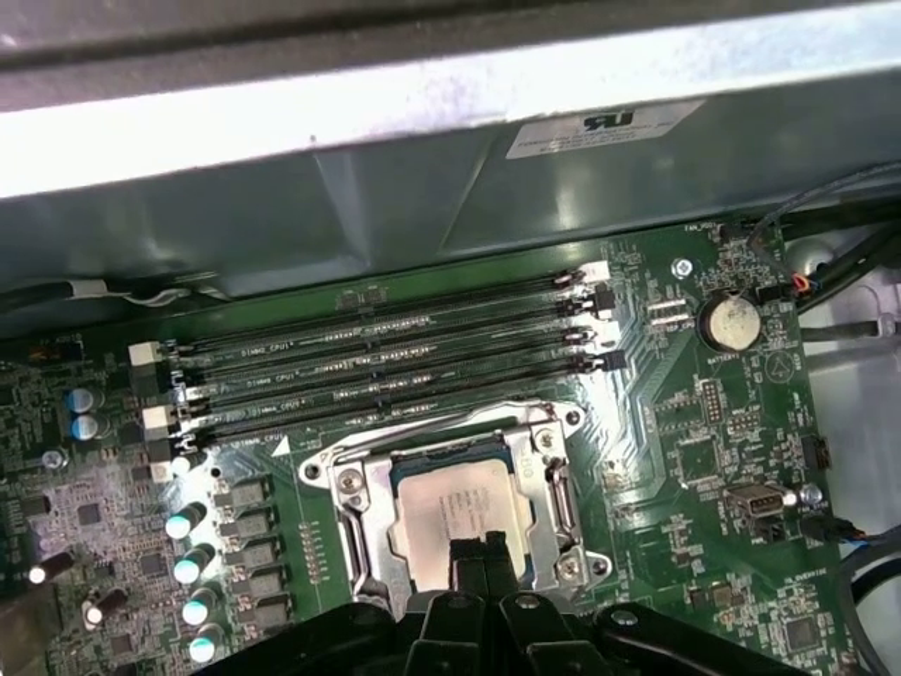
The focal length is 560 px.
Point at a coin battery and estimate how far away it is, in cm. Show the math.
Position in the image: (731, 321)
Edge pixels: (701, 308), (759, 337)
Size in pixels = sqrt((759 - 701)^2 + (337 - 308)^2) = 65 px
Physical size: about 2.4 cm
Distance = focal length * physical size / size in pixels = 560 * 2.4 / 65 = 20.7 cm
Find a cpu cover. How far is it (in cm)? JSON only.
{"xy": [556, 486], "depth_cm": 19.7}
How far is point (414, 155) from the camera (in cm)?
9.0
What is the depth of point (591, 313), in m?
0.191
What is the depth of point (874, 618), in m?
0.230
